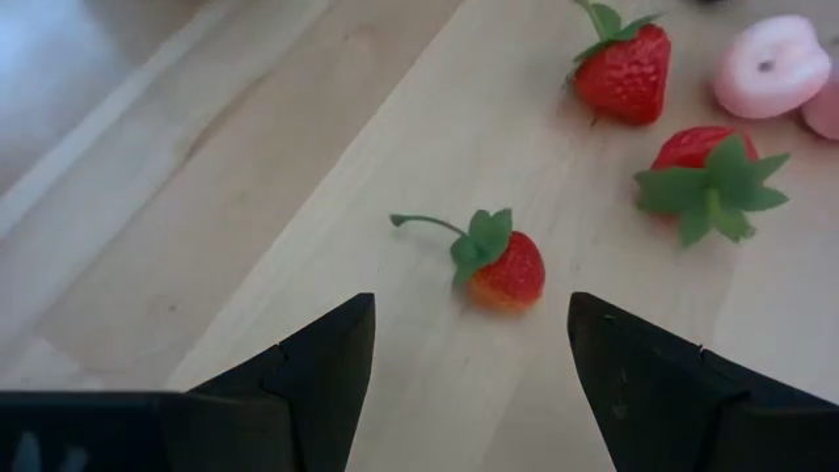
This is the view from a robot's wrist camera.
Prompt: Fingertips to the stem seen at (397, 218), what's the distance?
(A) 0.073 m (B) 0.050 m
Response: B

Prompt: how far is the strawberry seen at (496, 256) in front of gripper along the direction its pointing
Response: 0.023 m

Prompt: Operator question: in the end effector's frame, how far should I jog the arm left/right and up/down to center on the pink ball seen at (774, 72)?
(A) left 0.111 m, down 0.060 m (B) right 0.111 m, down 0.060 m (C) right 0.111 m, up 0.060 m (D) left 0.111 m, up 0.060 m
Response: C

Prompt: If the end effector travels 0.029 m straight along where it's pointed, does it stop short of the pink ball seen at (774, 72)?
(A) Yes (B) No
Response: A

